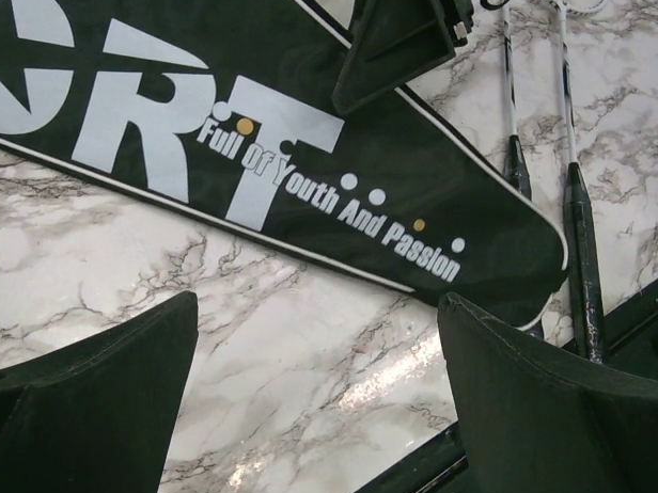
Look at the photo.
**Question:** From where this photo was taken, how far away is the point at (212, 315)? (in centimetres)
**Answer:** 32 centimetres

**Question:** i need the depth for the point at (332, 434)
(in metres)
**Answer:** 0.32 metres

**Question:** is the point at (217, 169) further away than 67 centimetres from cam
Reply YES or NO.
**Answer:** NO

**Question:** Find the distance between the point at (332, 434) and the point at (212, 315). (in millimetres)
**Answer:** 130 millimetres

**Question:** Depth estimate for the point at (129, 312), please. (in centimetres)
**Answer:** 30 centimetres

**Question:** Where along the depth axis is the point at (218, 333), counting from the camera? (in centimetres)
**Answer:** 31 centimetres

